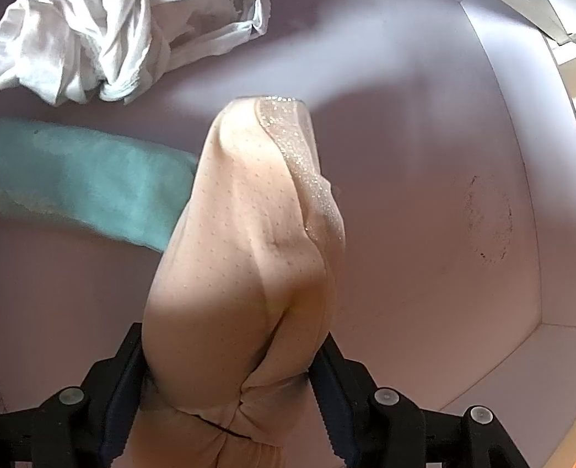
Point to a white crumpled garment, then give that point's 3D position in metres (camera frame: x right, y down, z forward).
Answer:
(98,38), at (-0.067, -0.075, 0.097)

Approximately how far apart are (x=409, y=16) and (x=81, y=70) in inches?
10.85

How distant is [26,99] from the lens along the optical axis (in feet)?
0.401

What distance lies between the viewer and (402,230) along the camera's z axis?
0.696 feet

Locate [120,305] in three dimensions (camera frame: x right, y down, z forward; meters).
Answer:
(-0.076, 0.033, 0.140)

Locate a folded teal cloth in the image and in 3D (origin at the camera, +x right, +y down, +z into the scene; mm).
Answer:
(76,182), at (-88, -23, 122)

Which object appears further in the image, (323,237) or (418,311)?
(418,311)

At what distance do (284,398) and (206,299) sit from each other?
0.130 ft

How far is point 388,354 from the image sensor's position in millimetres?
202

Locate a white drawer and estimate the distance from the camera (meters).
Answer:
[505, 131], 0.296 meters

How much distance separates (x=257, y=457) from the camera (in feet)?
0.294

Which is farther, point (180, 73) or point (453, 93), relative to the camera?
point (453, 93)

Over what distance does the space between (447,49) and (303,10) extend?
0.162m

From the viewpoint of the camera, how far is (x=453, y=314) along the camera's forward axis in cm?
23.4

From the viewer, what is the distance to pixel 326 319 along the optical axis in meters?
0.094

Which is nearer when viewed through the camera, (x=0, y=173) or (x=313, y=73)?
(x=0, y=173)

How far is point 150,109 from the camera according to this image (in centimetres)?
14.9

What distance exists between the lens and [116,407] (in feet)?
0.212

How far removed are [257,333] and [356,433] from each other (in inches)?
1.45

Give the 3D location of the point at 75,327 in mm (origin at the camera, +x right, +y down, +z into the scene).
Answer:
(-97, 44, 130)
